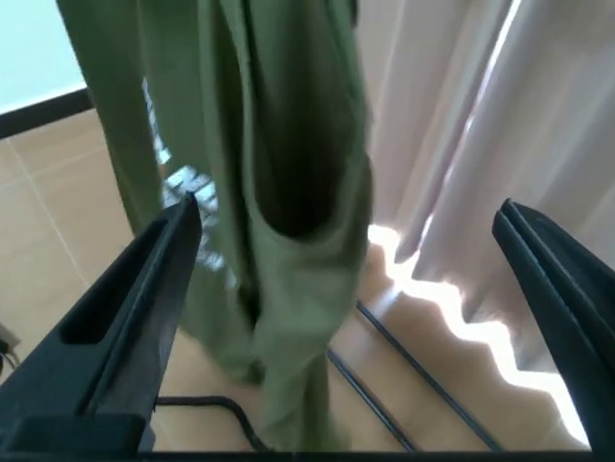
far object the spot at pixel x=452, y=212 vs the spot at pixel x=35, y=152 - the spot at pixel x=35, y=152
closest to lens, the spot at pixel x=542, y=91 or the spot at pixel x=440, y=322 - the spot at pixel x=542, y=91
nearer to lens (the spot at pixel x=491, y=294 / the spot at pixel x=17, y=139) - the spot at pixel x=491, y=294
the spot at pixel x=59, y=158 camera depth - 1481 millimeters
